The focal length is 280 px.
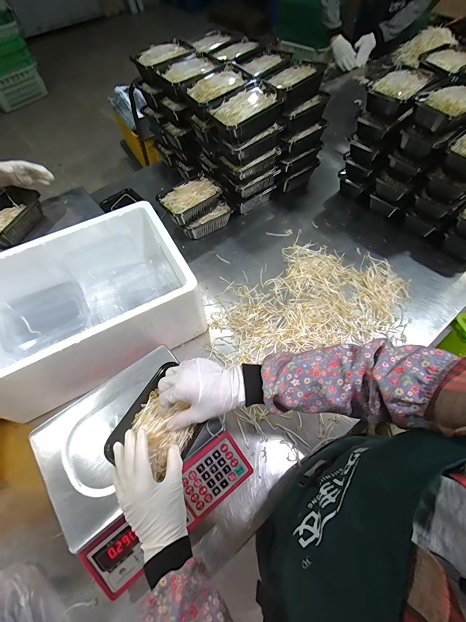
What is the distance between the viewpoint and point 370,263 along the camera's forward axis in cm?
83.4

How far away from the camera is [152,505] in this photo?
36.9 cm

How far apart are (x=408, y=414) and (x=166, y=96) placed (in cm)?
100.2

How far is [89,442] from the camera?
52.5 cm

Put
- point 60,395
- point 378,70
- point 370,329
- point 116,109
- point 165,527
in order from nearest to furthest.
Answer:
point 165,527, point 60,395, point 370,329, point 378,70, point 116,109

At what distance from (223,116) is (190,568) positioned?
85.8 centimetres

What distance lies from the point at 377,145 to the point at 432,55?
29.9cm

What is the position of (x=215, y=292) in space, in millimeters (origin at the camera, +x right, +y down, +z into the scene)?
(-49, -53, 803)

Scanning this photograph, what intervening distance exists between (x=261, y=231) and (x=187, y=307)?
453mm

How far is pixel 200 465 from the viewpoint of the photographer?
0.521 meters

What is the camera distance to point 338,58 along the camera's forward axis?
146.8cm

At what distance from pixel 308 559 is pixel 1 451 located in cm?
66.2

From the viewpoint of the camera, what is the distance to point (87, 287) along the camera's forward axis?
778mm

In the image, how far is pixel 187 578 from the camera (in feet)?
1.053

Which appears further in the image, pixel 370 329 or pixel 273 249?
pixel 273 249

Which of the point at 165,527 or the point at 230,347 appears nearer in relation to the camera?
the point at 165,527

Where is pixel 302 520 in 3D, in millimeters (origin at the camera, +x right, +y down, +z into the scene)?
(86, 261, 353)

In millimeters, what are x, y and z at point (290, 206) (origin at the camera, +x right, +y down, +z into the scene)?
(203, -369, 1002)

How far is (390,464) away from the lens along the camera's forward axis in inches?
11.51

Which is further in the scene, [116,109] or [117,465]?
[116,109]

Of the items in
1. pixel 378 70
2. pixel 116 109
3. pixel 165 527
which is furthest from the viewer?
pixel 116 109

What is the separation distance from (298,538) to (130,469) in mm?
237

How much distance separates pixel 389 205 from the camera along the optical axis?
0.894m
